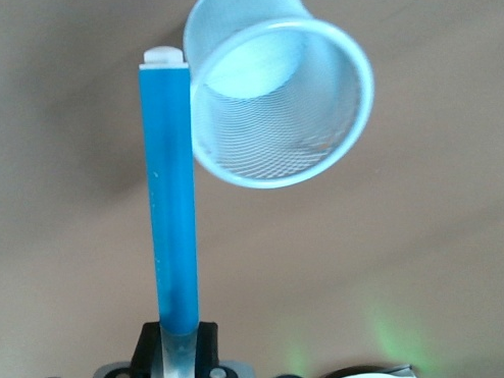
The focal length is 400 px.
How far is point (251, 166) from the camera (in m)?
0.225
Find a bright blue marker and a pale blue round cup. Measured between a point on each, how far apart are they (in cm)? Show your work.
Bright blue marker: at (168, 229), depth ≈ 13.2 cm
Pale blue round cup: at (280, 82), depth ≈ 27.3 cm
Gap in the image plane ≈ 11.2 cm
Depth gap = 27.3 − 13.2 = 14.1 cm
Total distance = √(gap in the image plane² + depth gap²) = √(11.2² + 14.1²) = 18.0 cm
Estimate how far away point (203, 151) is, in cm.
20.2
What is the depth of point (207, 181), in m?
0.335
